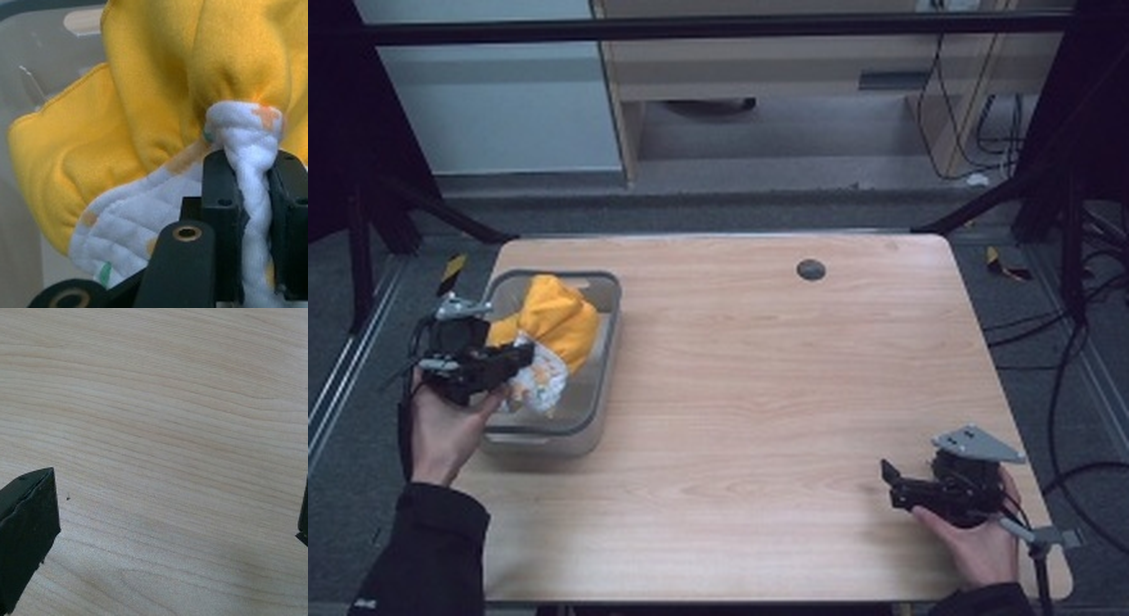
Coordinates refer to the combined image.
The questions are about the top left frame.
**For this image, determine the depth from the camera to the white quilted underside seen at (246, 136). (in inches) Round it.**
approximately 3 in

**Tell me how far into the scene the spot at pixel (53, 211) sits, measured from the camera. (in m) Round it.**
approximately 0.15 m

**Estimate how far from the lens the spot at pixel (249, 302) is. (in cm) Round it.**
approximately 8 cm

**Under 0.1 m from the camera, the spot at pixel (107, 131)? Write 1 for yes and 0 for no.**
0

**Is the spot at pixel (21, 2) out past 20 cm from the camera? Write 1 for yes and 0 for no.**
1

